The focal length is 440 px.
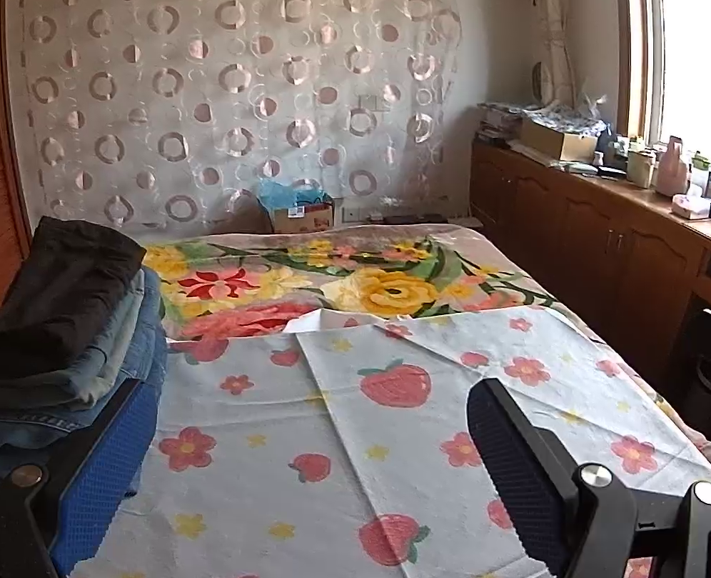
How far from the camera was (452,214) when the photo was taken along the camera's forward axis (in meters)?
2.636

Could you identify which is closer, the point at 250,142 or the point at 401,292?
the point at 401,292

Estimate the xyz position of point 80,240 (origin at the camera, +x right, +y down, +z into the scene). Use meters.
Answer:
(-0.290, -0.050, 0.401)

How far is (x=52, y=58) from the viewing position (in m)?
1.610

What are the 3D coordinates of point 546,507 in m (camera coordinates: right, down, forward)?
(0.038, 0.042, 0.073)

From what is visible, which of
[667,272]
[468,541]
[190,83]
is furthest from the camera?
[190,83]

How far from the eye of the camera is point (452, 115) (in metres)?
2.383

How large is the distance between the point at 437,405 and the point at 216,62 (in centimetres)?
204.9

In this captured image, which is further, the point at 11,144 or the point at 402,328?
the point at 11,144

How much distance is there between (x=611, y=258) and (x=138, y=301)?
1.770 meters

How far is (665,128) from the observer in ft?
5.617

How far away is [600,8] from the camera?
5.598 feet

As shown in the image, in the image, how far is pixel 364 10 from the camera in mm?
1983

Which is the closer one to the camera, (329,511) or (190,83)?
(329,511)

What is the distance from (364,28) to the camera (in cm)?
202.8

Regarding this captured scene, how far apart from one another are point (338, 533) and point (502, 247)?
2253 millimetres

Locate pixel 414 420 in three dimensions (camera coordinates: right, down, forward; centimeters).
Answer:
(6.2, 13.5, 44.0)

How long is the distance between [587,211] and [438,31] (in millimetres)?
1276

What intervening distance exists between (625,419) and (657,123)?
2.040 m

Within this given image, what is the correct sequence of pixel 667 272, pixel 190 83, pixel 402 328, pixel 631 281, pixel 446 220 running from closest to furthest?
pixel 402 328 < pixel 667 272 < pixel 631 281 < pixel 190 83 < pixel 446 220

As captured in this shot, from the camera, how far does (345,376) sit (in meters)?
0.502

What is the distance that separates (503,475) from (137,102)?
2.303 meters

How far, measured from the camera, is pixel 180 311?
110.3 centimetres
